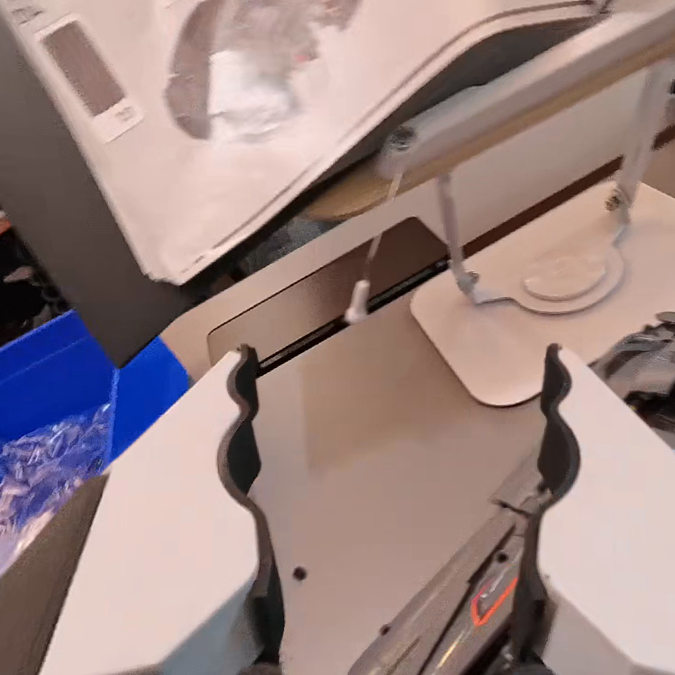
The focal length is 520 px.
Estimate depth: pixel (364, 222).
23.7 inches
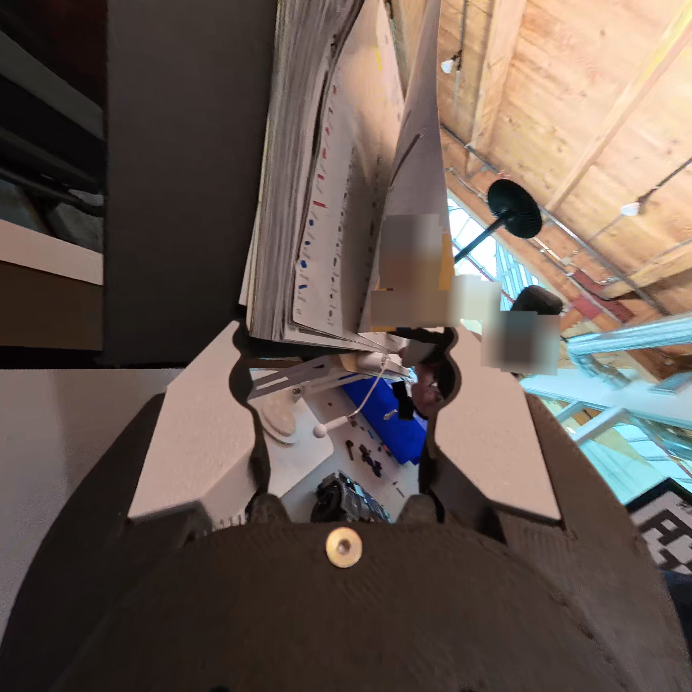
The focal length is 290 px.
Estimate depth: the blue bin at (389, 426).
28.3 inches
